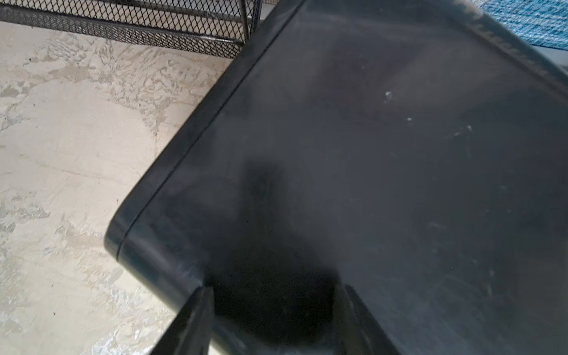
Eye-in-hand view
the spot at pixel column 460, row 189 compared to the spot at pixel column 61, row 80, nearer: The spot at pixel column 460, row 189.
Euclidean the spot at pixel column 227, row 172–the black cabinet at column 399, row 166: 7.0 centimeters.
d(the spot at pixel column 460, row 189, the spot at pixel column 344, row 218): 5.0 centimeters.
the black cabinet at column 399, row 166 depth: 10.9 centimeters.
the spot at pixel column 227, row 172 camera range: 10.1 centimeters.
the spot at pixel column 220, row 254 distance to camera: 9.8 centimeters.
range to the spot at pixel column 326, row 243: 10.2 centimeters.
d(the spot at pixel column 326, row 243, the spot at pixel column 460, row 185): 6.0 centimeters.
